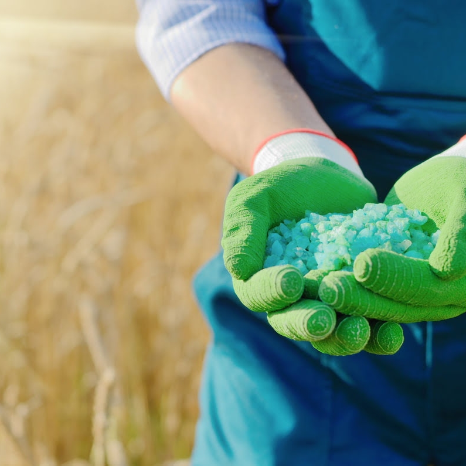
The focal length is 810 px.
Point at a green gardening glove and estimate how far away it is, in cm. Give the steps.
Position in the image: (276, 202)
Edge pixels: (285, 134), (316, 347)
Apparent size = sqrt((316 - 285)^2 + (347 - 134)^2) = 215 px
Physical size ≈ 16.7 cm
Depth = focal length * physical size / apparent size = 810 * 16.7 / 215 = 62.9 cm
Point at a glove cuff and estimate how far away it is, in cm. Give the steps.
Position in the image: (302, 149)
Edge pixels: (257, 149), (353, 153)
Apparent size = sqrt((353 - 257)^2 + (153 - 149)^2) = 96 px
Physical size ≈ 8.6 cm
Depth = focal length * physical size / apparent size = 810 * 8.6 / 96 = 72.6 cm
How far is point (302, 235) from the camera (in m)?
0.648
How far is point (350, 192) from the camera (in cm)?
69.8
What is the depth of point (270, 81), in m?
0.781
